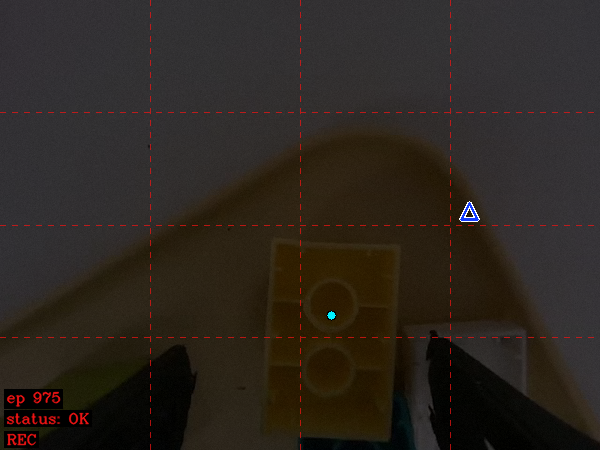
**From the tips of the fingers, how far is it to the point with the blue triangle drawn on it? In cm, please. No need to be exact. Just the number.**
7

